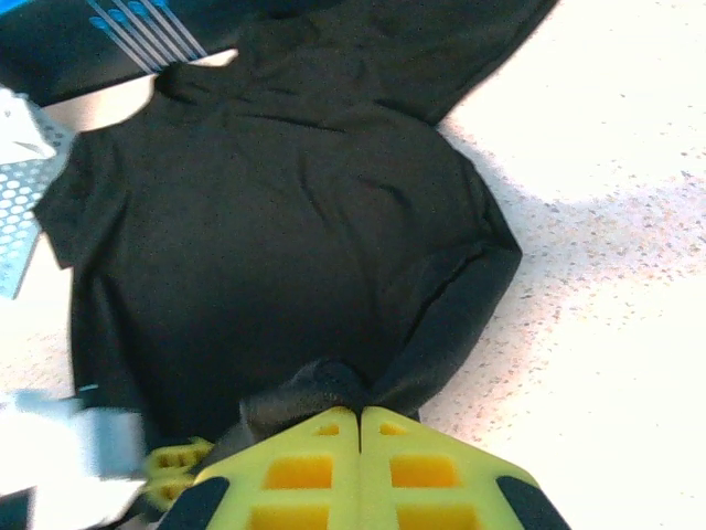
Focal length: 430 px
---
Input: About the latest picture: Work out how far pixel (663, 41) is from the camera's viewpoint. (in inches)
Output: ~13.0 in.
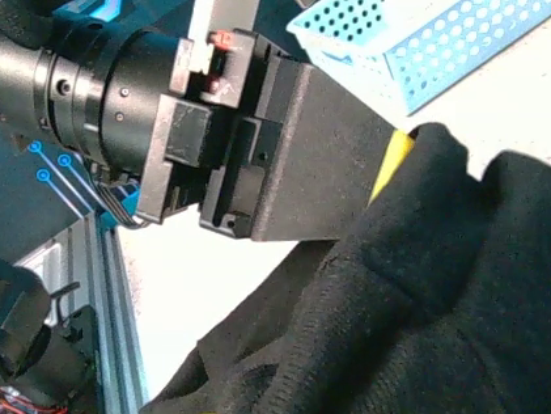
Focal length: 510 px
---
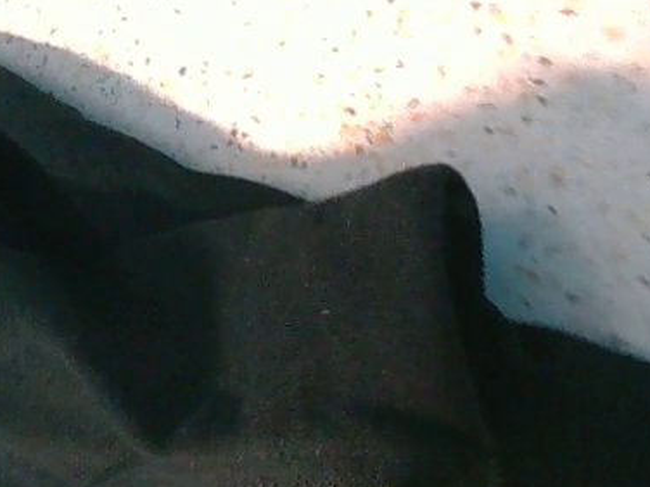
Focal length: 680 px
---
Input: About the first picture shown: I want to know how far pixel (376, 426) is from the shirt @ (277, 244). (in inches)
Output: ~13.4 in.
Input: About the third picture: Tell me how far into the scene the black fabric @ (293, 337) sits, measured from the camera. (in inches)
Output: ~5.4 in.
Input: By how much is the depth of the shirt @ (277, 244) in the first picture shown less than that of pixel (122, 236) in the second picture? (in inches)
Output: 9.3 in.
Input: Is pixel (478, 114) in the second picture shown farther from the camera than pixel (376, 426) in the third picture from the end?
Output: Yes.
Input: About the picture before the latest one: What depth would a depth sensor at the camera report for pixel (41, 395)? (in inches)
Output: ~16.7 in.
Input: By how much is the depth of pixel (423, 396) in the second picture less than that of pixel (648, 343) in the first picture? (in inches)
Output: 7.5 in.
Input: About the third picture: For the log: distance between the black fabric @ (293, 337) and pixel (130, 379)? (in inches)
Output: ~1.7 in.
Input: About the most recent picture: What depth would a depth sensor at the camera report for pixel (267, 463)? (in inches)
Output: ~5.0 in.
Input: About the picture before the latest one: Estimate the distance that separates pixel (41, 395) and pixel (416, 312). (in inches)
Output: ~17.2 in.
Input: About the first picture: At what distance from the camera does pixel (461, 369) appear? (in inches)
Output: ~12.0 in.
